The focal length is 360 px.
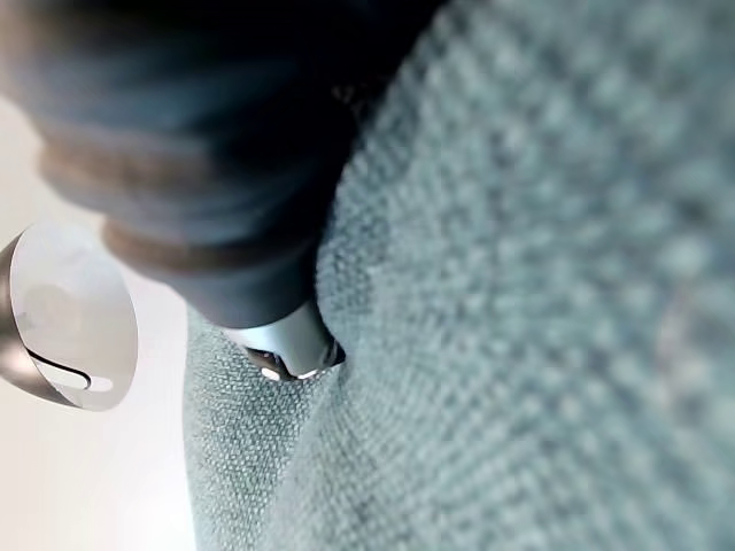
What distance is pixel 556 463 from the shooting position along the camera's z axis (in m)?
0.042

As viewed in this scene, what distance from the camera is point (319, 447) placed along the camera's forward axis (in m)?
0.098

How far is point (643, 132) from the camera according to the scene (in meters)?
0.041

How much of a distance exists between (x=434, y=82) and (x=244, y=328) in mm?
56

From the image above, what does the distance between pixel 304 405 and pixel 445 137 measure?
80mm

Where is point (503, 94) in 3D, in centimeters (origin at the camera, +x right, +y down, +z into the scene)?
(1.7, -2.3, 4.2)

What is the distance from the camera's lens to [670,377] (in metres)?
0.032

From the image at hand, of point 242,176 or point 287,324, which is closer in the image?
point 242,176

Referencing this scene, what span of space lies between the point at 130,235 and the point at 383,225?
0.040 metres

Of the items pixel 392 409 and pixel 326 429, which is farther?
pixel 326 429

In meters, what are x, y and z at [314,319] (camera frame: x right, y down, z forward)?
(-0.009, 0.006, 0.086)

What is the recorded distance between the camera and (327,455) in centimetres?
9.6

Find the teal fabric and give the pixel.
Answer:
(551, 288)

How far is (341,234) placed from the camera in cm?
7.1

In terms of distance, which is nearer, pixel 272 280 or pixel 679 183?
pixel 679 183

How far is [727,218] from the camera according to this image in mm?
35

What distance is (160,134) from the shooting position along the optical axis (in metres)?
0.043
